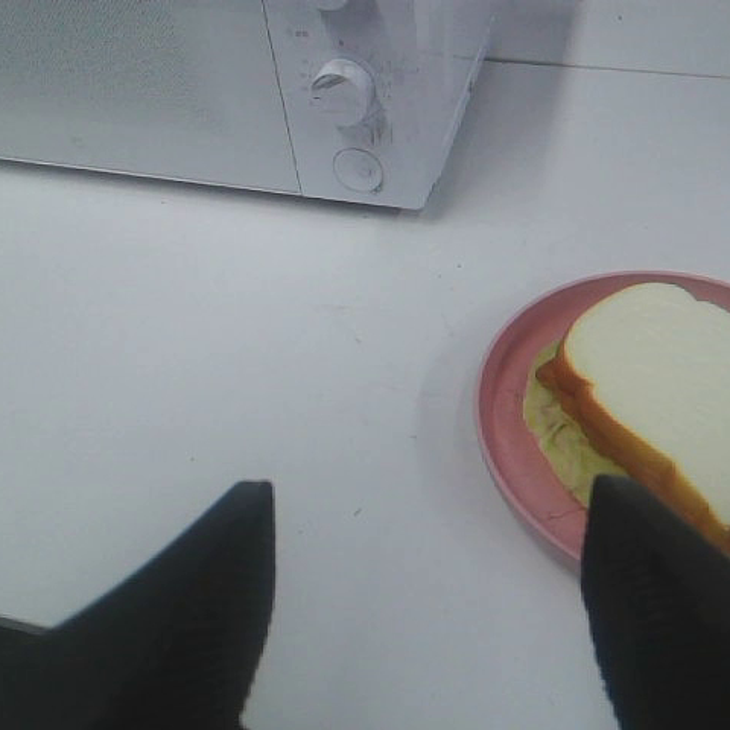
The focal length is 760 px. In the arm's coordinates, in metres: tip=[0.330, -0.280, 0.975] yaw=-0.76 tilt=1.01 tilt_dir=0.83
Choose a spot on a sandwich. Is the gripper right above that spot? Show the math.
Sandwich: at (698, 403)
Where the gripper would land: below the image
Gap right in the image ≈ 0.131 m
Gap up in the image ≈ 0.151 m
Image right, in the arm's axes = (cos(yaw), sin(yaw)) = (cos(-0.76), sin(-0.76)) = (0.725, -0.689)
Image up, in the arm's axes = (-sin(yaw), cos(yaw)) = (0.689, 0.725)
Move = gap right × image right + gap up × image up = 0.131 × (0.725, -0.689) + 0.151 × (0.689, 0.725) = (0.199, 0.019) m
New position = tip + move = (0.330, -0.280) + (0.199, 0.019) = (0.529, -0.261) m
Length of the move = √(0.199² + 0.019²) = 0.200 m
Lined up (within 0.02 m)? 0.200 ≥ 0.02, so no
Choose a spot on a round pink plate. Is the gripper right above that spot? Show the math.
Round pink plate: at (508, 434)
Where the gripper would land: below the image
Gap right in the image ≈ 0.042 m
Gap up in the image ≈ 0.160 m
Image right, in the arm's axes = (cos(yaw), sin(yaw)) = (cos(-0.76), sin(-0.76)) = (0.725, -0.689)
Image up, in the arm's axes = (-sin(yaw), cos(yaw)) = (0.689, 0.725)
Move = gap right × image right + gap up × image up = 0.042 × (0.725, -0.689) + 0.160 × (0.689, 0.725) = (0.141, 0.087) m
New position = tip + move = (0.330, -0.280) + (0.141, 0.087) = (0.471, -0.193) m
Length of the move = √(0.141² + 0.087²) = 0.166 m
Lined up (within 0.02 m)? 0.166 ≥ 0.02, so no
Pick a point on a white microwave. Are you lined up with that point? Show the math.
White microwave: at (216, 84)
Where the gripper would land: below the image
Gap right in the image ≈ -0.137 m
Gap up in the image ≈ 0.387 m
Image right, in the arm's axes = (cos(yaw), sin(yaw)) = (cos(-0.76), sin(-0.76)) = (0.725, -0.689)
Image up, in the arm's axes = (-sin(yaw), cos(yaw)) = (0.689, 0.725)
Move = gap right × image right + gap up × image up = -0.137 × (0.725, -0.689) + 0.387 × (0.689, 0.725) = (0.167, 0.375) m
New position = tip + move = (0.330, -0.280) + (0.167, 0.375) = (0.497, 0.095) m
Length of the move = √(0.167² + 0.375²) = 0.411 m
Lined up (within 0.02 m)? 0.411 ≥ 0.02, so no
